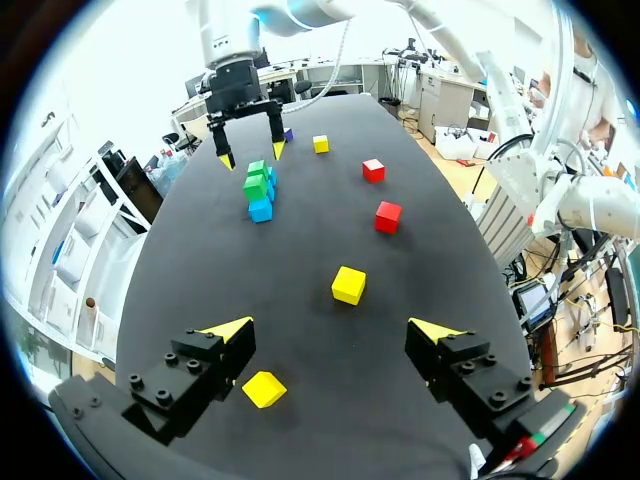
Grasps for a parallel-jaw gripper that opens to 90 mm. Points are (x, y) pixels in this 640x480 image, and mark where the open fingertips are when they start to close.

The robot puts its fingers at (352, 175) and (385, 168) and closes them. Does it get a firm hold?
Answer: Yes

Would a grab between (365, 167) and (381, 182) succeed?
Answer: Yes

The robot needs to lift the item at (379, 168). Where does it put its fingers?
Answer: [[361, 178], [386, 172]]

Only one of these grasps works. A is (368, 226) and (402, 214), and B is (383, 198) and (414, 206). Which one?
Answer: A

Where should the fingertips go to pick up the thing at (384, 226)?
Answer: [[371, 216], [404, 227]]

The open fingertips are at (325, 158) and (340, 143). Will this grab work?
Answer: No

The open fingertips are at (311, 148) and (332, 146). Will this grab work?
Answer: Yes

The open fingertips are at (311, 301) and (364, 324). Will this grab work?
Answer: No

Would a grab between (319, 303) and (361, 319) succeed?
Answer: No

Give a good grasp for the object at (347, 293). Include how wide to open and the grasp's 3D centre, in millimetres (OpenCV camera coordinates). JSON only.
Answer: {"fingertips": [[329, 282], [370, 295]], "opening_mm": 53, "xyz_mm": [23, 54, 249]}

